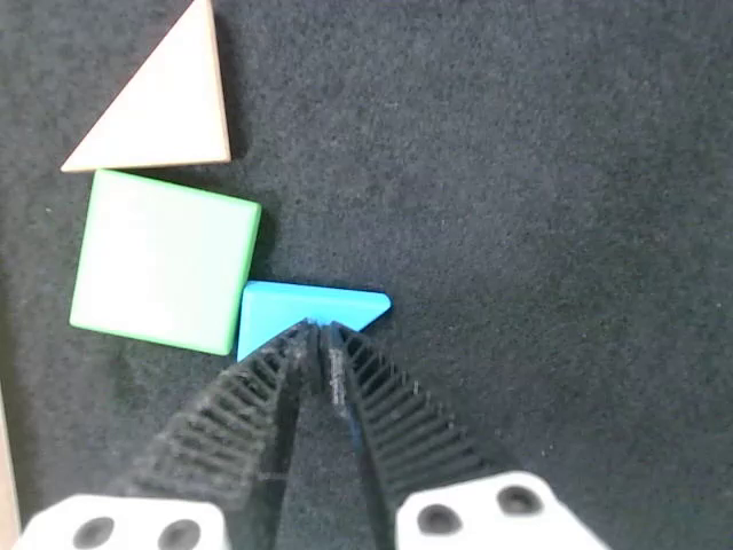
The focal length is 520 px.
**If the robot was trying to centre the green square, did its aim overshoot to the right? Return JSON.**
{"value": "yes"}

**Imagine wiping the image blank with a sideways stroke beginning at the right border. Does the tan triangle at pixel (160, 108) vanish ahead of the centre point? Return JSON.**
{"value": "no"}

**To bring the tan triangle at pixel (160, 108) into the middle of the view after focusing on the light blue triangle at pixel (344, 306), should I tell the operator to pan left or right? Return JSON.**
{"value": "left"}

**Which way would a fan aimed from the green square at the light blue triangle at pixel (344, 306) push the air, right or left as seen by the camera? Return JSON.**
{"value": "right"}

